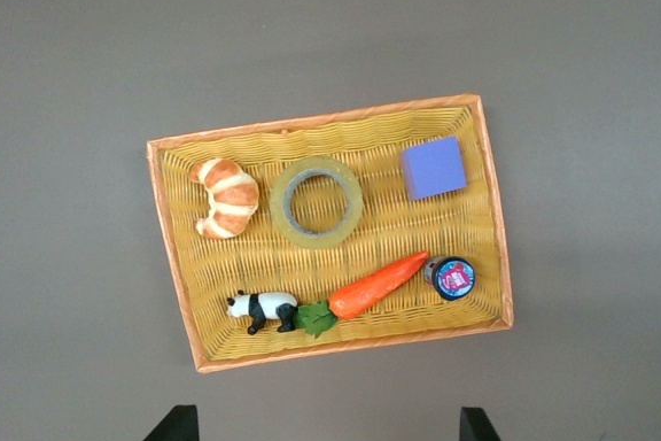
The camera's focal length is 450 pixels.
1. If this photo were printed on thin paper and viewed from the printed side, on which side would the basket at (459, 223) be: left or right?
right
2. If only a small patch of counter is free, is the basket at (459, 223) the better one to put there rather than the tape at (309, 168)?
no
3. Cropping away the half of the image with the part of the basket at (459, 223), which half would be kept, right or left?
left
